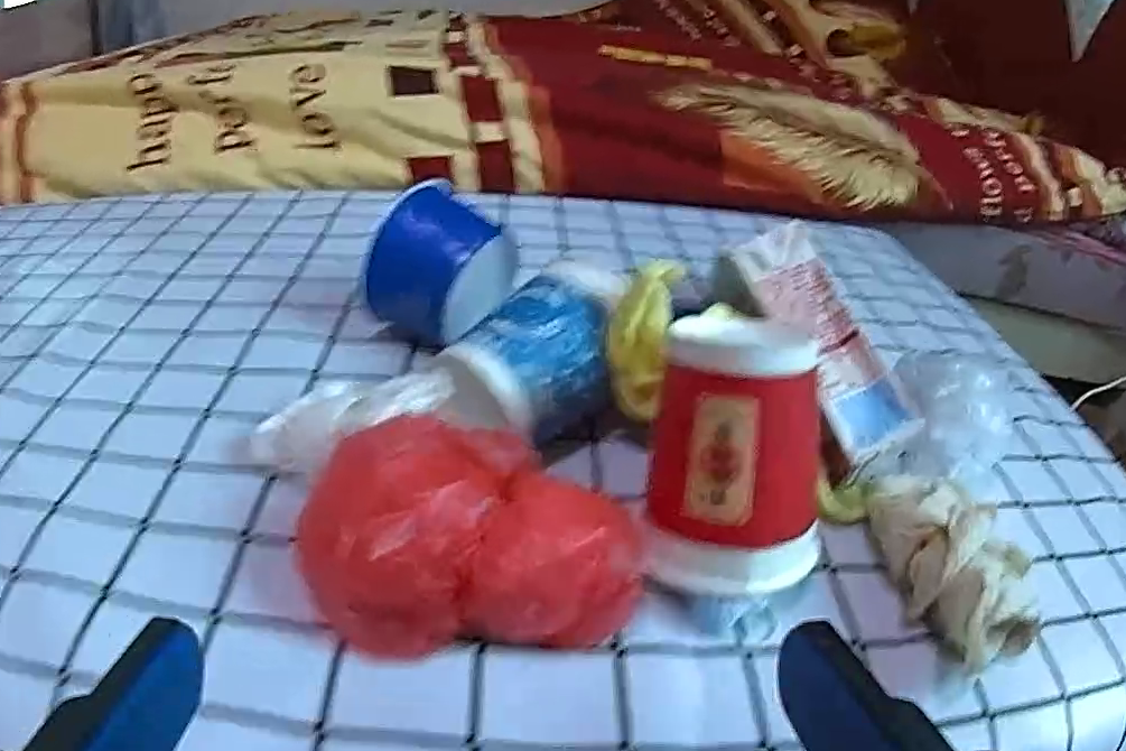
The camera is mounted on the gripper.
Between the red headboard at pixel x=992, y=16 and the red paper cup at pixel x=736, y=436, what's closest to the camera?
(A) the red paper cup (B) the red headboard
(A) the red paper cup
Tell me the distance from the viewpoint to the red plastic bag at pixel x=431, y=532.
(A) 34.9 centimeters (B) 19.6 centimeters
(B) 19.6 centimeters
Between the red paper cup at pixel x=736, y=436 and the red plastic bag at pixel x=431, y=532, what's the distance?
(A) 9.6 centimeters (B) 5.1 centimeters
(A) 9.6 centimeters
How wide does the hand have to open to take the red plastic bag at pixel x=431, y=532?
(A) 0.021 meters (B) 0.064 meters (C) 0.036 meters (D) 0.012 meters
(B) 0.064 meters
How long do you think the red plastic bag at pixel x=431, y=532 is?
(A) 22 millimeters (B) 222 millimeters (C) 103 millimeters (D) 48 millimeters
(C) 103 millimeters
